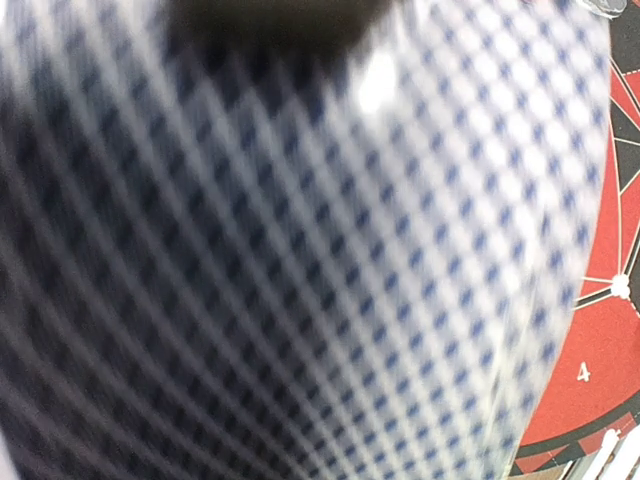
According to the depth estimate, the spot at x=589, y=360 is 16.4 cm from the camera.
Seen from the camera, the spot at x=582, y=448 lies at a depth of 15.5 cm.
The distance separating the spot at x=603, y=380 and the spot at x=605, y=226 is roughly 10.2 cm.
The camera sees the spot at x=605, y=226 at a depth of 17.0 cm.
